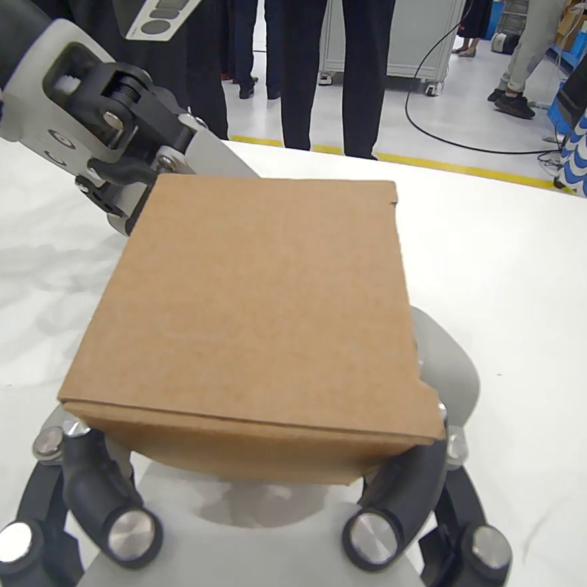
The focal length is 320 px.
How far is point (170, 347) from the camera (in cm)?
7.7
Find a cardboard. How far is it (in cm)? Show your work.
Pixel: (248, 342)
Edge pixels: (90, 323), (413, 334)
Apparent span = sqrt((413 - 90)^2 + (334 - 323)^2) = 323 px
True span ≈ 8.0 cm
Distance = focal length * true span / apparent span = 320 * 8.0 / 323 = 7.9 cm
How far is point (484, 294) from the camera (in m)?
0.212
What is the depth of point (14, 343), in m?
0.198
